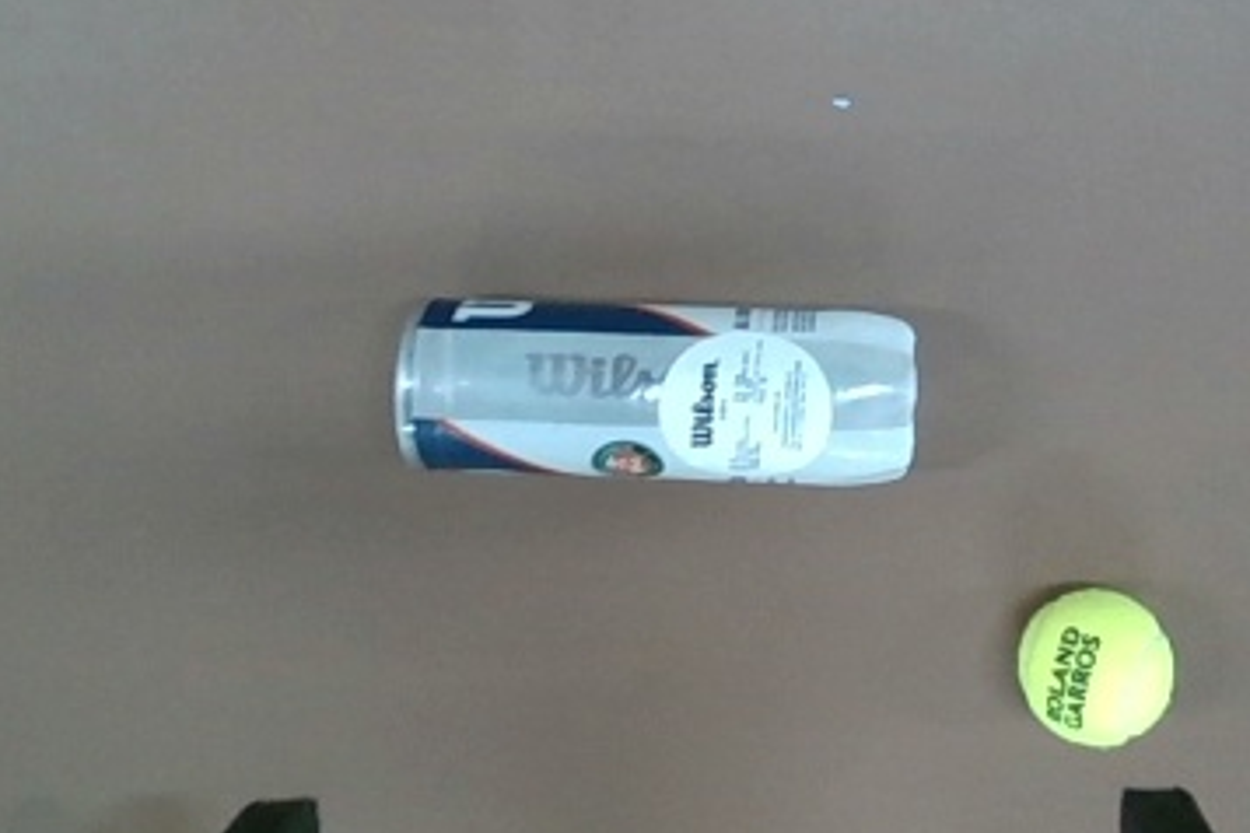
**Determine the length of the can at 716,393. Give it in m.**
0.21

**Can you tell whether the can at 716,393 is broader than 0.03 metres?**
yes

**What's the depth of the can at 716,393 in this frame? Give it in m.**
0.55

